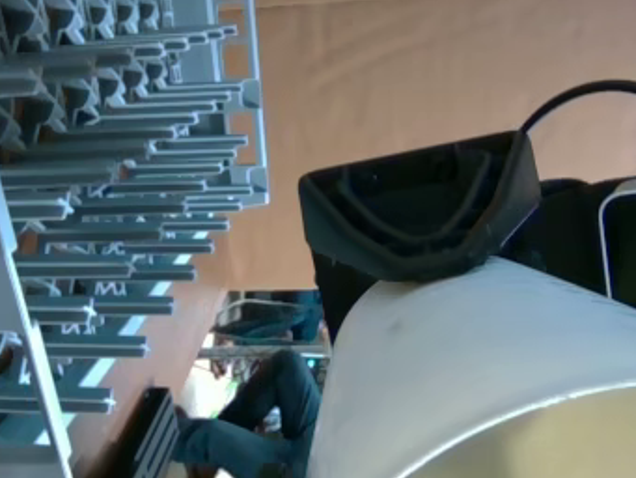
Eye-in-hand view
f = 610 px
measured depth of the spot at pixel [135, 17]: 543 millimeters
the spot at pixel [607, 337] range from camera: 80 millimeters
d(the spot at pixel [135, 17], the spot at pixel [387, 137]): 412 millimeters
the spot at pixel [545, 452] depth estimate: 128 millimeters
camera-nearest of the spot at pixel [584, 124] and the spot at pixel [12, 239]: the spot at pixel [12, 239]
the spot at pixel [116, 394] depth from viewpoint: 526 millimeters
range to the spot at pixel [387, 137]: 859 millimeters
